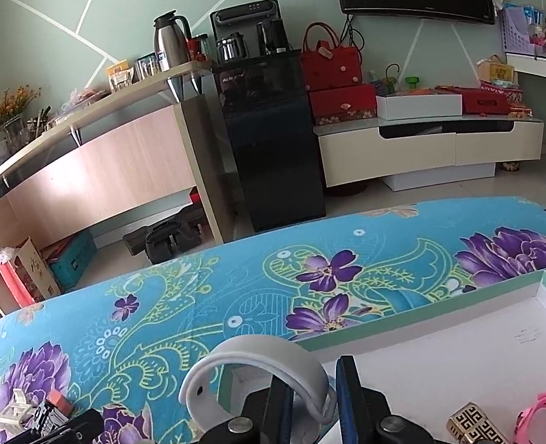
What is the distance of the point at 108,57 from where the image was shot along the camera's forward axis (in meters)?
1.28

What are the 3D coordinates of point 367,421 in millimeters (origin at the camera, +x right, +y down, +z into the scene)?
(25, 53, 68)

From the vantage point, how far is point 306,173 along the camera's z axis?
1259 mm

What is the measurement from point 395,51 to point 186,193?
1.31 metres

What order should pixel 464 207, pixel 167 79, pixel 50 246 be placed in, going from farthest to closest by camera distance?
pixel 50 246 → pixel 167 79 → pixel 464 207

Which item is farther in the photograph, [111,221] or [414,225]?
[111,221]

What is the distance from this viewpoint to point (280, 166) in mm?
1238

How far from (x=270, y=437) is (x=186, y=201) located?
1.59 m

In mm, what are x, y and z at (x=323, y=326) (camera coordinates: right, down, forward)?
(44, 90, 256)

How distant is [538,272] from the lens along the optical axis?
0.20 metres

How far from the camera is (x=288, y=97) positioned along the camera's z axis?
3.652ft

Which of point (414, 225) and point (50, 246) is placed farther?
point (50, 246)

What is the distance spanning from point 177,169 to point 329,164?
0.67 m

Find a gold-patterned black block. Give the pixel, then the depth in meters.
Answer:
[473, 424], 0.126 meters

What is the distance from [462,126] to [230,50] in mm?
1075

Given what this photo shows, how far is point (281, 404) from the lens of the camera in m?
0.08

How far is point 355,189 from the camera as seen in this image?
146.1 centimetres

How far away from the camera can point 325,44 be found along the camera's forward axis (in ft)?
4.18
